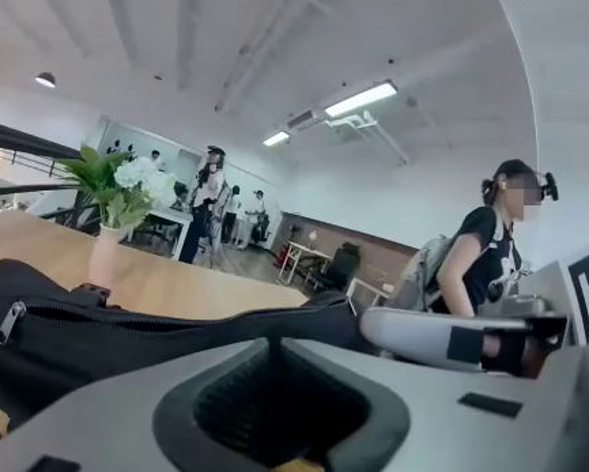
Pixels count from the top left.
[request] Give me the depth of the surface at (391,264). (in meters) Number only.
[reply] 3.04
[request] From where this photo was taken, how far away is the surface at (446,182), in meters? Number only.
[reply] 2.59
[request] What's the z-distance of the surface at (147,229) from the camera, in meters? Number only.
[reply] 2.91
